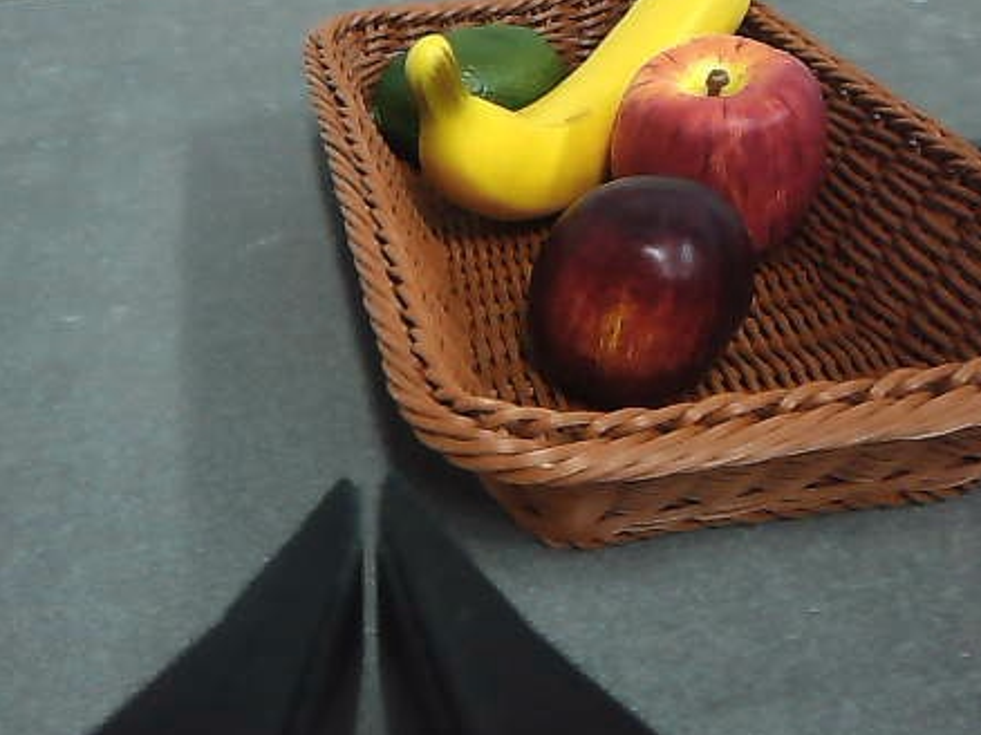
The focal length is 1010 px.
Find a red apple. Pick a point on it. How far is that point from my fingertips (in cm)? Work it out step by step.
Where the fingertips would meet: pixel (378, 507), depth ≈ 12.3 cm
Red apple: pixel (724, 110), depth ≈ 32.1 cm
Forward = object depth − fingertip depth = 32.1 − 12.3 = 19.8 cm
Right of the fingertips ≈ 11.0 cm
Down from the fingertips ≈ -7.8 cm
Straight-line distance = √(forward² + right² + down²) = √(19.8² + 11.0² + (-7.8)²) = 24.0 cm
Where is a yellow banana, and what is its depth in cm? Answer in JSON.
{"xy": [511, 166], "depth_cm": 34.7}
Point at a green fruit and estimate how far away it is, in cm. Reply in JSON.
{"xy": [511, 66], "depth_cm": 40.3}
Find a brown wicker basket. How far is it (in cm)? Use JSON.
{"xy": [928, 261], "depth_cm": 31.0}
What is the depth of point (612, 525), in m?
0.252
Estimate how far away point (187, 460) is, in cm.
30.1
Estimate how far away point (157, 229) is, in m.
0.416
